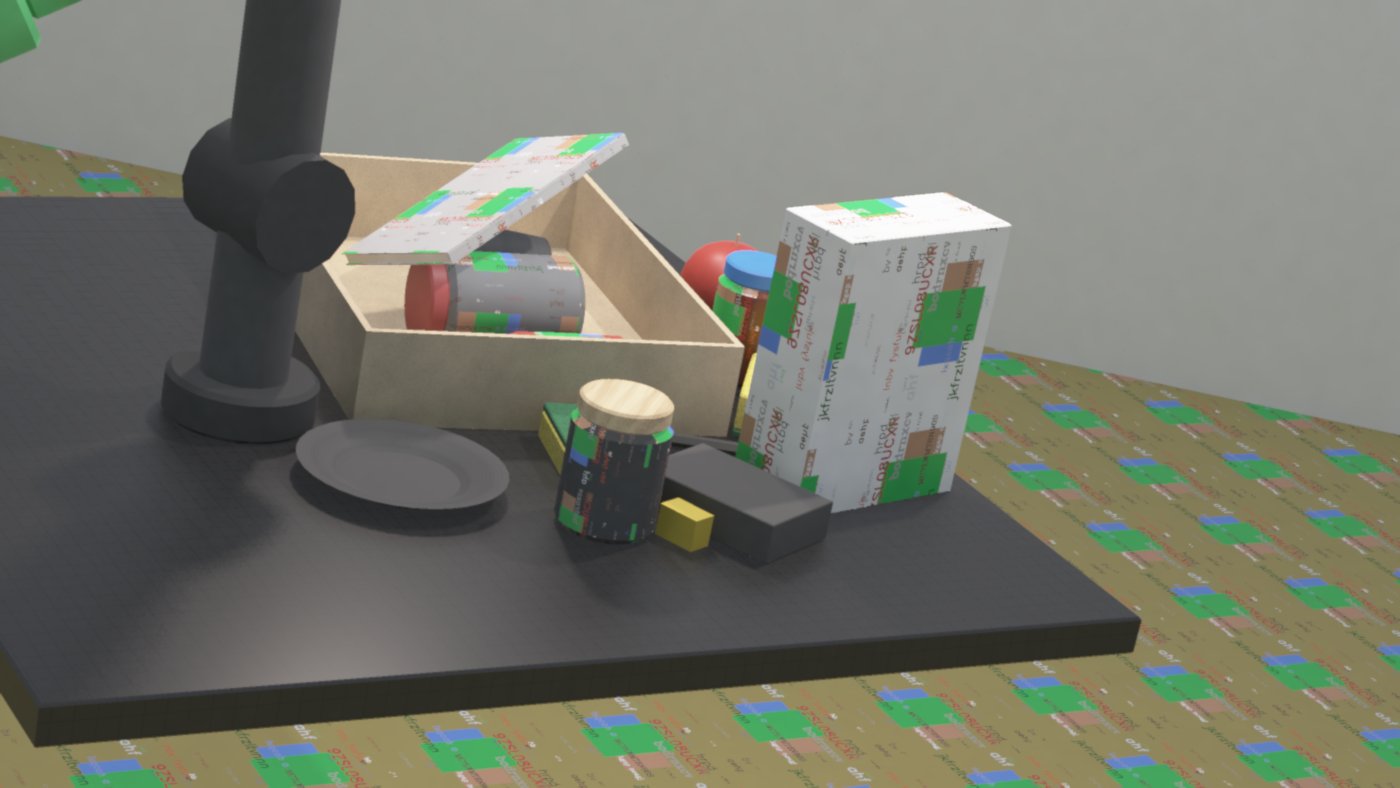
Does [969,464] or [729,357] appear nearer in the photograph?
[729,357]

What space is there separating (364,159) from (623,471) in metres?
0.596

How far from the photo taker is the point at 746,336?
2.513 metres

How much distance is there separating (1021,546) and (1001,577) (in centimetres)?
6.7

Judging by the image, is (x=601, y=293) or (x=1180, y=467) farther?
(x=1180, y=467)

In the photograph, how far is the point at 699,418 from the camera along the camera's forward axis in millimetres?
2417

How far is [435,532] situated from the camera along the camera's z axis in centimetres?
216.8

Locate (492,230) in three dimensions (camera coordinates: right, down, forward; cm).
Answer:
(-16.0, -12.6, 242.7)

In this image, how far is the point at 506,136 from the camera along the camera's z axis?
4884 millimetres

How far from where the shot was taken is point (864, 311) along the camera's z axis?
2.262m

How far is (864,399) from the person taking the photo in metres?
2.301

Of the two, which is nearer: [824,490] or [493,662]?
[493,662]

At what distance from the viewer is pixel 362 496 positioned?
85.22 inches

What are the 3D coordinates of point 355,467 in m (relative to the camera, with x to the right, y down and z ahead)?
(-0.245, 0.052, 2.236)

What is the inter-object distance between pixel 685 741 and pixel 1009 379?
4.733 feet

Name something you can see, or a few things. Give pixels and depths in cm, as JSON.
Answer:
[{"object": "jar", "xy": [496, 295], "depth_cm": 244.5}, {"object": "block", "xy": [684, 524], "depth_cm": 221.6}]

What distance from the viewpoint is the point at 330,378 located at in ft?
7.786

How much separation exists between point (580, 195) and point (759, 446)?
19.22 inches
